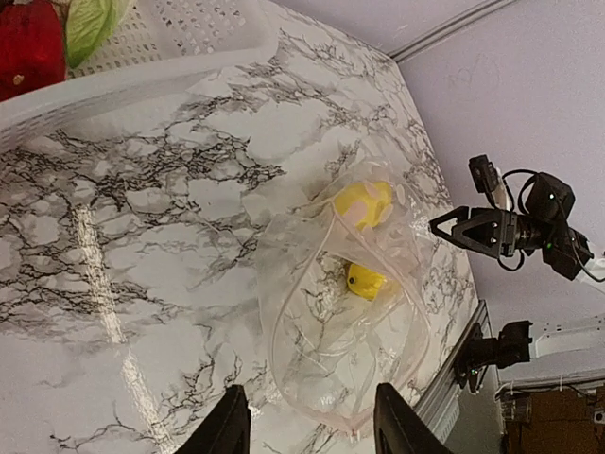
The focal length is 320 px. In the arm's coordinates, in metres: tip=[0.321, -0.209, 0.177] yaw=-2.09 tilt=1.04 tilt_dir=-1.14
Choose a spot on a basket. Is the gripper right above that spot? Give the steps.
Basket: at (168, 42)
Going straight down, the gripper lands at: (154, 361)
Offset right in the image: about -0.050 m (measured in the arm's xy plane; from this camera angle, the point appears right of the landing spot)
Offset up in the image: about 0.296 m
Image right, in the arm's axes = (cos(yaw), sin(yaw)) = (cos(-2.09), sin(-2.09)) = (-0.496, -0.868)
Image up, in the arm's axes = (-sin(yaw), cos(yaw)) = (0.868, -0.496)
Move = offset right * image right + offset up * image up = -0.050 * (-0.496, -0.868) + 0.296 * (0.868, -0.496) = (0.282, -0.103) m
Goal = tip + move = (0.321, -0.209) + (0.282, -0.103) = (0.603, -0.312) m
Length of the move = sqrt(0.282^2 + (-0.103)^2) = 0.300 m
Lined up (within 0.02 m)? 0.300 >= 0.02, so no
